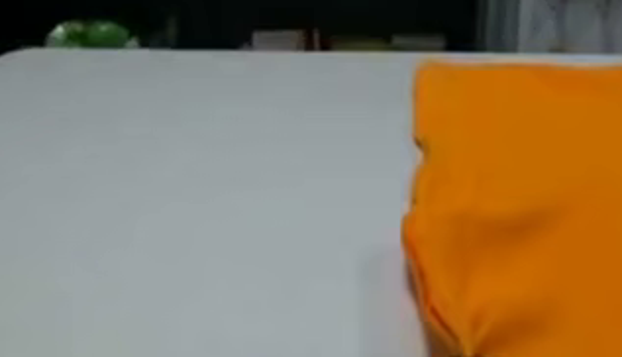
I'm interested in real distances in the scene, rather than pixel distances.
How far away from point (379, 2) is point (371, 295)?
1627 millimetres

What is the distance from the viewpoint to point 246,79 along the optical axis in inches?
23.82

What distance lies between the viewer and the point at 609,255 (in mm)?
295

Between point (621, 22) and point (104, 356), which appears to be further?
point (621, 22)

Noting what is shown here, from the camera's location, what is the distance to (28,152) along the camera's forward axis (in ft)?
1.565

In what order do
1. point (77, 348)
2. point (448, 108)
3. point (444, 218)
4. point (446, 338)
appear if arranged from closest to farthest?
point (446, 338) → point (77, 348) → point (444, 218) → point (448, 108)

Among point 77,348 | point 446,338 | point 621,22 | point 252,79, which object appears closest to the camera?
point 446,338

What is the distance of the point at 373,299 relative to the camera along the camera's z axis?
11.27 inches

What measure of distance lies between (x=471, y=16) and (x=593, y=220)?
1.561 meters

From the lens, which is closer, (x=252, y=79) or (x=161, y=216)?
(x=161, y=216)

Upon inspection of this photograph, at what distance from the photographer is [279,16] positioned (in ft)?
6.143

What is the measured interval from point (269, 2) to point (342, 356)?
67.11 inches

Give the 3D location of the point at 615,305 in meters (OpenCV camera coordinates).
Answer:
(0.133, 0.055, 0.261)

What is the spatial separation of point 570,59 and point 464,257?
0.425 metres

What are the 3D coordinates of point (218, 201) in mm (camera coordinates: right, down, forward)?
(-51, 14, 388)

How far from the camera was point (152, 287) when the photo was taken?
12.27 inches

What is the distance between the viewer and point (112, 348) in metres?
0.273

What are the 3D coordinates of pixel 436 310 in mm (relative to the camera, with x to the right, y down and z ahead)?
(50, 53, 251)

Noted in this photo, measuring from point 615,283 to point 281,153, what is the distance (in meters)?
0.239

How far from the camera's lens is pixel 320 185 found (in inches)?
15.67

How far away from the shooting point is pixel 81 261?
1.108 feet

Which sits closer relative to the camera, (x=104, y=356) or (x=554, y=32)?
(x=104, y=356)

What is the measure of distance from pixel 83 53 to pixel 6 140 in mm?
231
